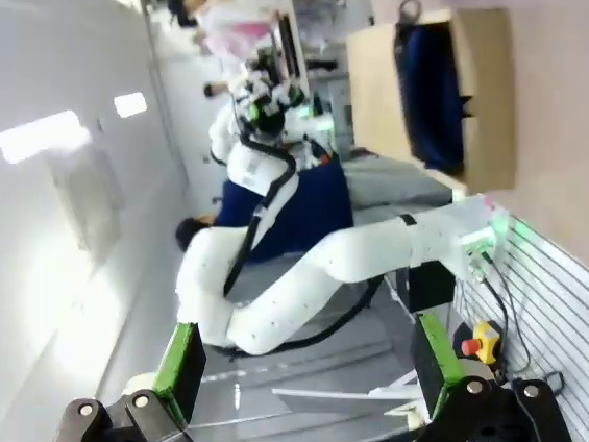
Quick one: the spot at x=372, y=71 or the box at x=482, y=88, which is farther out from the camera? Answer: the spot at x=372, y=71
